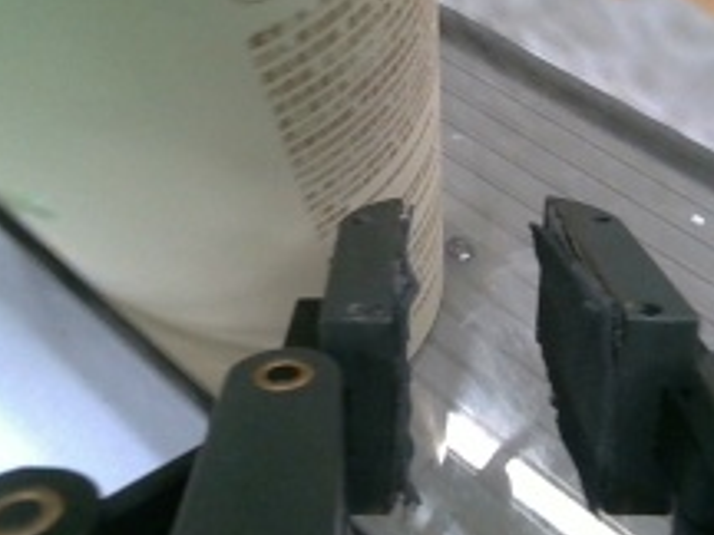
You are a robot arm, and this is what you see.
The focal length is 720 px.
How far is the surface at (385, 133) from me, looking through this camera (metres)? around 0.102 metres
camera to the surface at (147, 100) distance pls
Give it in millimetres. around 76 millimetres
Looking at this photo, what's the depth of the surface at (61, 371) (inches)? around 8.1 inches
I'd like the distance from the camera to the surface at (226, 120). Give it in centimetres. around 8.2 centimetres
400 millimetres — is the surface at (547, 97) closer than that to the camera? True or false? true
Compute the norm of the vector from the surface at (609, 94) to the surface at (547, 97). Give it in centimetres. around 2.0 centimetres
